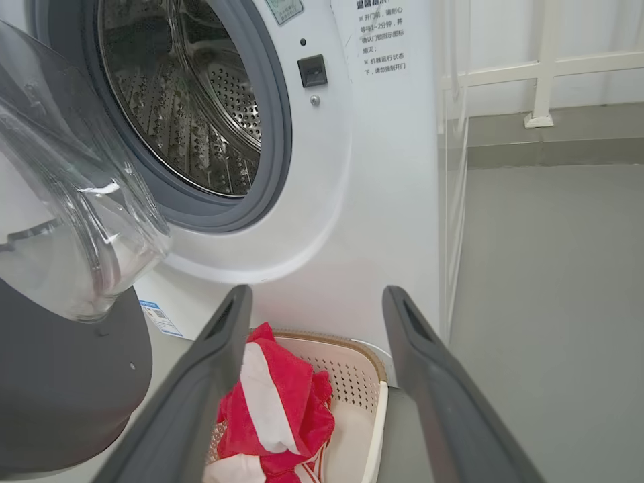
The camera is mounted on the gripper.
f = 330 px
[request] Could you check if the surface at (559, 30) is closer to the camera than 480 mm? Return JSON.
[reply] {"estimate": false}
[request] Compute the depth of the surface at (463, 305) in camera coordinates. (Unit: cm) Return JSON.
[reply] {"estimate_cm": 59.7}
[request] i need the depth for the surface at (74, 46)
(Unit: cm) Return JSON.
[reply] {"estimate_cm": 35.7}
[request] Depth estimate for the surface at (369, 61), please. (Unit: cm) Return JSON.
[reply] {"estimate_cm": 22.6}
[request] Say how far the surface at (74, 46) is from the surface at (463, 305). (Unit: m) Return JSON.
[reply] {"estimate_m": 0.683}
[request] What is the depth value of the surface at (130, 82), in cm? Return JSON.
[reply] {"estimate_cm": 46.5}
